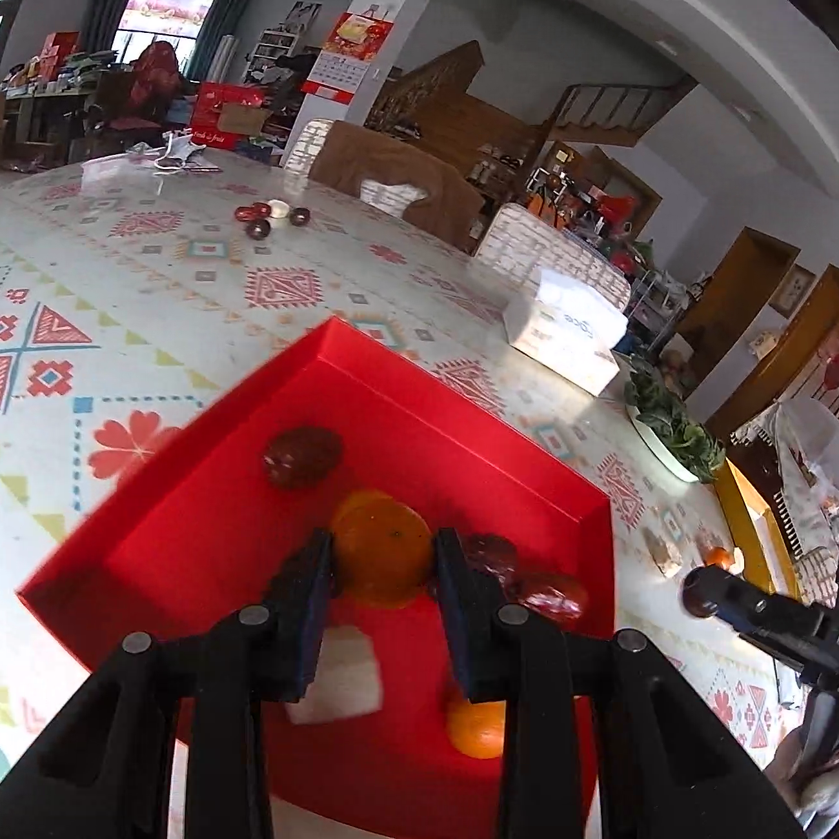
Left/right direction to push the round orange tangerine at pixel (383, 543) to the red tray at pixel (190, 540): left.
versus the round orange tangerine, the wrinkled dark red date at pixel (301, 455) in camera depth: farther
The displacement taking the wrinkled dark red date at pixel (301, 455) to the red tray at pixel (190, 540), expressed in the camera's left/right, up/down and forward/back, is 4.4 cm to the left, 3.5 cm down and 3.2 cm back.
